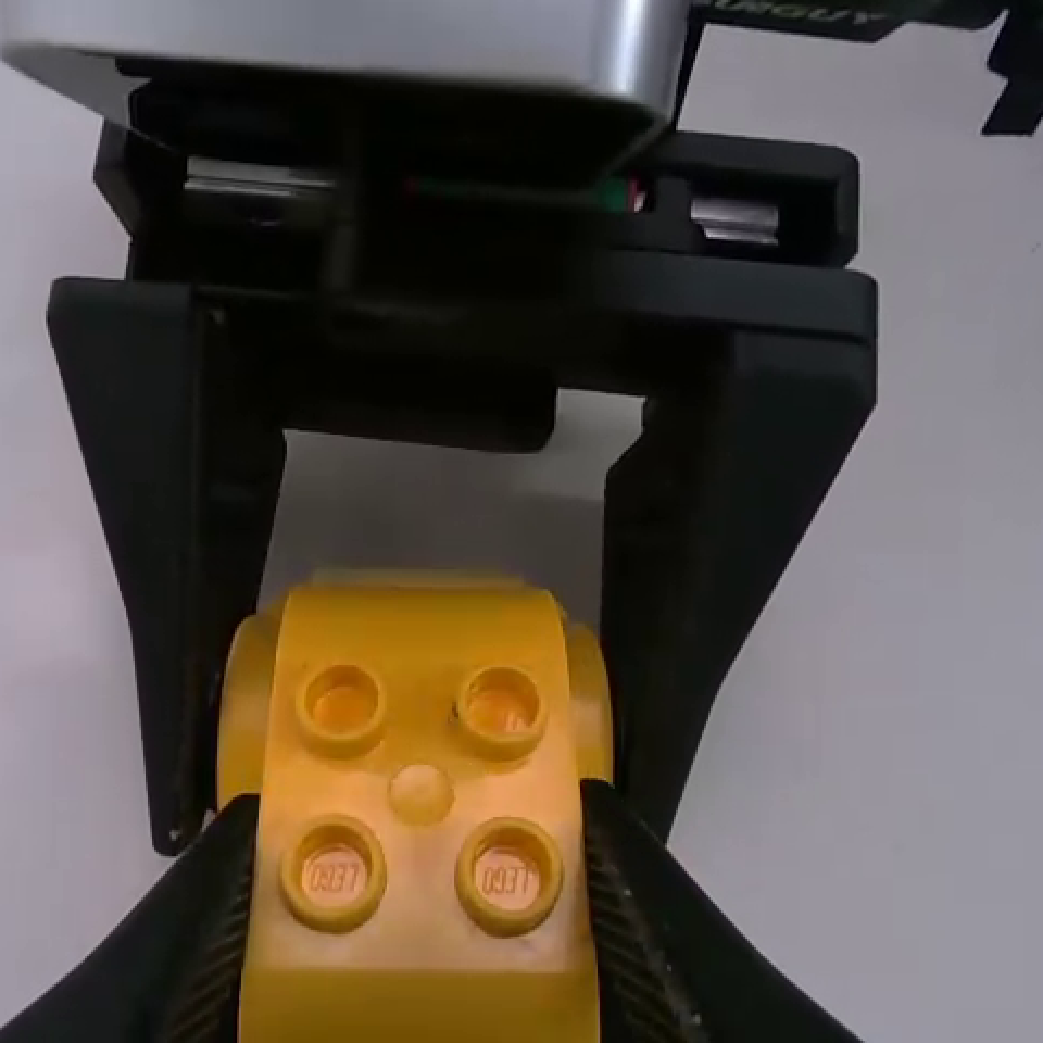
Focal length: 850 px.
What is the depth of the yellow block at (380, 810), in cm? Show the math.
Real size ≈ 3.2 cm
Edge pixels: (261, 810), (579, 810)
Apparent size = 579 - 261 = 318 px
Depth = focal length × real size / apparent size = 850 × 3.2 / 318 = 8.6 cm
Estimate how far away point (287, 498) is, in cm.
17.4
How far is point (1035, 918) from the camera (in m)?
0.132
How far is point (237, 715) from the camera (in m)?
0.099
